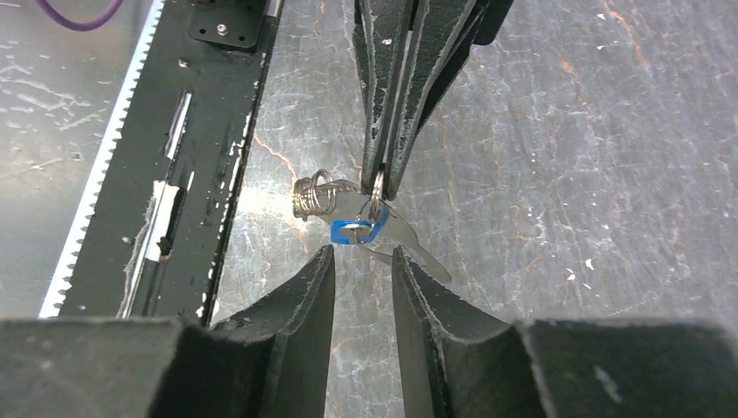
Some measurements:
**Question:** Let me know the depth of the point at column 478, row 201. Answer in m.
**Answer:** 0.377 metres

**Question:** Next: the point at column 373, row 313 or the point at column 215, row 18, which is closer to the camera?
**Answer:** the point at column 373, row 313

**Question:** Need depth of the point at column 520, row 130 from the camera. Answer in m.
**Answer:** 0.405 metres

